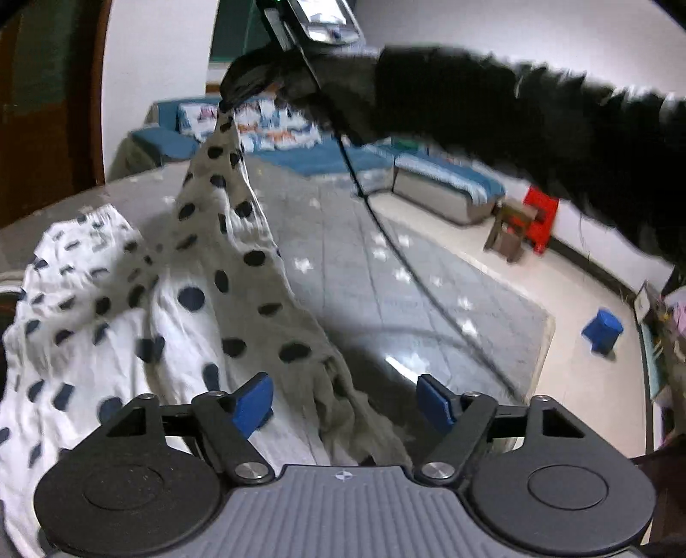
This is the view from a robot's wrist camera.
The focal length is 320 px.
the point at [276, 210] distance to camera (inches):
17.2
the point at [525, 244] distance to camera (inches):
92.9
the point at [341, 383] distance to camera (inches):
8.4
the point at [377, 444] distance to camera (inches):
7.0
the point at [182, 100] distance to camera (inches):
63.2
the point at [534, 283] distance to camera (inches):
73.8
